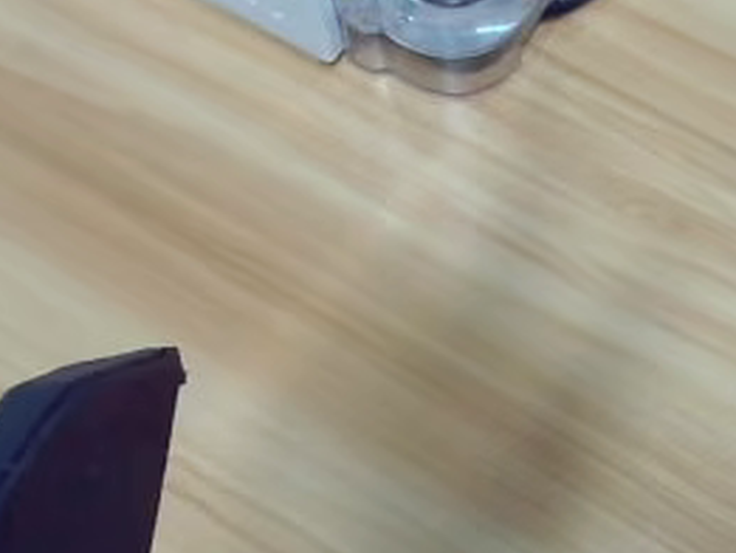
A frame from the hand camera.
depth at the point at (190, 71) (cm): 38.5
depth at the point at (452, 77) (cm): 35.6
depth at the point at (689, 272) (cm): 32.6
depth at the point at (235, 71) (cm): 38.3
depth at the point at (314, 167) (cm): 36.2
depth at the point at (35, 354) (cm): 34.6
